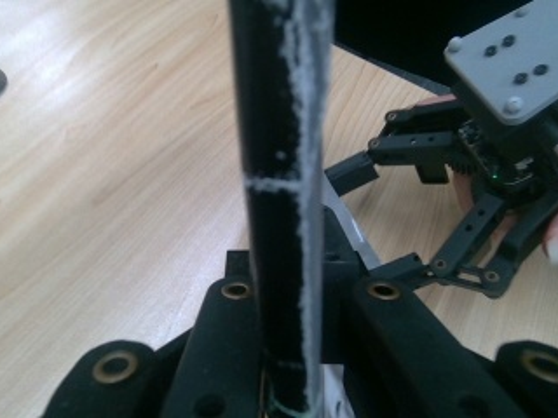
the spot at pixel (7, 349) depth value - 0.201 m
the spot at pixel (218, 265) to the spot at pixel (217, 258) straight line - 0.005 m
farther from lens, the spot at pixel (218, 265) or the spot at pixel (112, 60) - The spot at pixel (112, 60)
